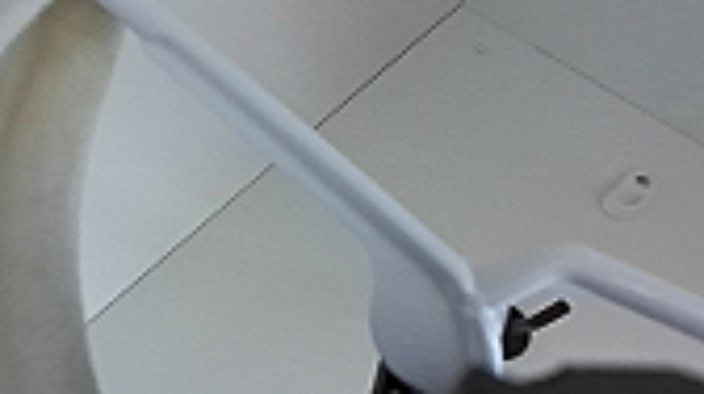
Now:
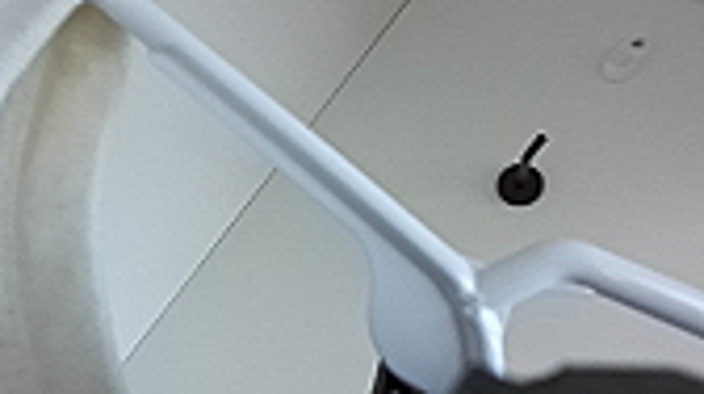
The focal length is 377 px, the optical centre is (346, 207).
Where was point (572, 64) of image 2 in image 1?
[567, 186]
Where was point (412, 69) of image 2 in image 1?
[379, 149]
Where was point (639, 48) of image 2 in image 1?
[642, 184]
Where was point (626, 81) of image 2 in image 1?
[627, 220]
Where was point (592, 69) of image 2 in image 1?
[590, 196]
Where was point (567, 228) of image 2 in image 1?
hidden
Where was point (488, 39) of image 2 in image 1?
[473, 135]
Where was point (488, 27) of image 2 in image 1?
[475, 120]
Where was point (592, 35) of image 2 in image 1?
[592, 157]
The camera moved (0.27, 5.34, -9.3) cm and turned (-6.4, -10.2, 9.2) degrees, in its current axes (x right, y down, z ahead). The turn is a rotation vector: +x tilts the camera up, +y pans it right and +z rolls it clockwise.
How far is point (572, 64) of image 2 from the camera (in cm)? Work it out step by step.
In image 1: (567, 186)
Lens distortion: small
Without the rotation = (567, 186) rotated by (6.4, 10.2, -9.2) degrees = (663, 91)
Parallax in x = 663 - 572 = 91 px
Pixels from centre = 663 - 346 = 317 px
Depth = (focal length * move right - pixels from centre * move ahead) / parallax = (377 * 0.27 - 317 * (-9.3)) / 91 = (101.79 - (-2948.1)) / 91 = 3049.89 / 91 = 33.5 cm
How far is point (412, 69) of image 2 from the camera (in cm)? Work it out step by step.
In image 1: (379, 149)
Lens distortion: small
Without the rotation = (379, 149) rotated by (6.4, 10.2, -9.2) degrees = (436, 92)
Parallax in x = 436 - 412 = 24 px
Pixels from centre = 436 - 346 = 90 px
Depth = (focal length * move right - pixels from centre * move ahead) / parallax = (377 * 0.27 - 90 * (-9.3)) / 24 = (101.79 - (-837)) / 24 = 938.79 / 24 = 39.1 cm
